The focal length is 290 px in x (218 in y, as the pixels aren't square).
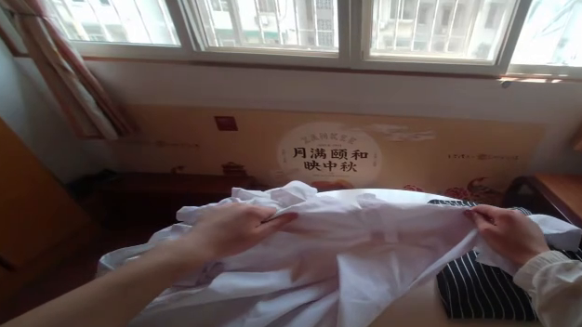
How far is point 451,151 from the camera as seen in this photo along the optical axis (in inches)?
54.63

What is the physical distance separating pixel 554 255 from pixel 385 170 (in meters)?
1.295

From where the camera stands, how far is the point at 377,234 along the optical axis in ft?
1.483

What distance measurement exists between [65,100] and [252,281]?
62.33 inches

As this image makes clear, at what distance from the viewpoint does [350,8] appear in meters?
1.231

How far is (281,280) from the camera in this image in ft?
1.302

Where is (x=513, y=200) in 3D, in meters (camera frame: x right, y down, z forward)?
(1.189, 0.248, 1.334)

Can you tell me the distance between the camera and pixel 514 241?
320 mm

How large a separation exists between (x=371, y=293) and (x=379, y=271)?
42 millimetres

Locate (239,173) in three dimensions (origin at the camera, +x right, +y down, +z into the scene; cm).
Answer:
(-27.0, 7.8, 177.4)

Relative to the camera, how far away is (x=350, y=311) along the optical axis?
1.061 ft

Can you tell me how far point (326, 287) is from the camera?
378mm

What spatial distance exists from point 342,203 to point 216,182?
1472 millimetres

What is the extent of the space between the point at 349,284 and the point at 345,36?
1287mm

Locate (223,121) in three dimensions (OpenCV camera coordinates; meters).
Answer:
(-0.300, -0.257, 1.605)

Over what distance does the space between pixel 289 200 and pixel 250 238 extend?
0.202 m

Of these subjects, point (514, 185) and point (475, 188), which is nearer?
point (514, 185)

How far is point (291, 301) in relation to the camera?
368 mm

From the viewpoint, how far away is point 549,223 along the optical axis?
1.364ft
